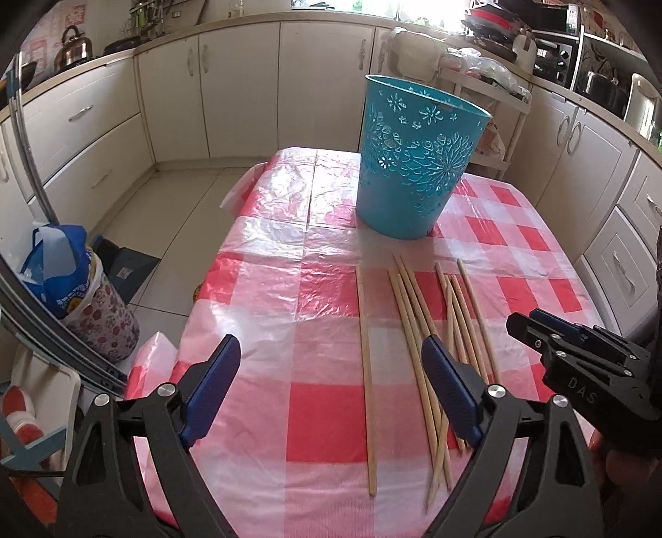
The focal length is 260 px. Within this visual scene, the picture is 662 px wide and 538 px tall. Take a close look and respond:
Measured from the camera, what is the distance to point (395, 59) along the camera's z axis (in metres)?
0.731

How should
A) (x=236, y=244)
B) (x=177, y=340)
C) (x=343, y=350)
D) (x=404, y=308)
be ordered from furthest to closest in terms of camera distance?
(x=177, y=340) → (x=236, y=244) → (x=404, y=308) → (x=343, y=350)

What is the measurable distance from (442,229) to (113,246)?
873 millimetres

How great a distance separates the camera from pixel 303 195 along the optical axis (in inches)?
12.30

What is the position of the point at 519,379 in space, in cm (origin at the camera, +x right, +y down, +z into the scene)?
(17.4, 10.1, 16.9)

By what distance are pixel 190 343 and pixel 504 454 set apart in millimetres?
198

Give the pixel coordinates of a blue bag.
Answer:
[66, 265]

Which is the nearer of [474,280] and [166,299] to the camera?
[474,280]

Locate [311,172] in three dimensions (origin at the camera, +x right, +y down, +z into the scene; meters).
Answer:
(-0.026, -0.141, 0.354)

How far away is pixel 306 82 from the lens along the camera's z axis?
84.7 cm

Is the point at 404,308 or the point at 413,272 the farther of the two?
the point at 413,272

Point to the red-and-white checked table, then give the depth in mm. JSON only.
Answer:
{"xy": [290, 290], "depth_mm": 217}

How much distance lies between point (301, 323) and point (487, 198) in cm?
38.2

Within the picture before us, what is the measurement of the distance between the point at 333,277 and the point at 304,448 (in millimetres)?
146

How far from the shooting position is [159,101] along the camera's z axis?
2.741 feet

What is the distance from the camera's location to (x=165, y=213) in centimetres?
93.4

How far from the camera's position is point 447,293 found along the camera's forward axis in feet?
0.753

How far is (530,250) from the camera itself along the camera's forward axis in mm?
294

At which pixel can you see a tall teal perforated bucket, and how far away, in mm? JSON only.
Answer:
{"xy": [414, 166], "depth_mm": 205}

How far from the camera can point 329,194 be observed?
320 mm
